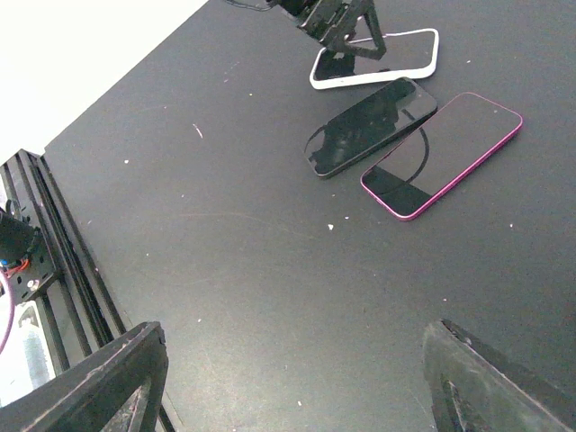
- Within the frame, could more equal-width items be lined up side by side to the right of the pink-rimmed phone at (472, 126) than to its left? Format: JSON
- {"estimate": "no"}
- If the gripper moved sideways into the pink-rimmed phone at (472, 126), which side of the gripper, left or right, would lead into the contact, as the camera sees it? Format: JSON
- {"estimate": "right"}
- To set a cup down as far from the pink-cased phone at (513, 132) as possible, which side of the image should it go on, left or right? Format: JSON
- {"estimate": "left"}
- One person says the dark phone at (400, 105) is left of the pink-cased phone at (513, 132) in the camera view; another says right. Which word did the mistaken person use: left or right? Format: JSON
- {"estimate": "right"}
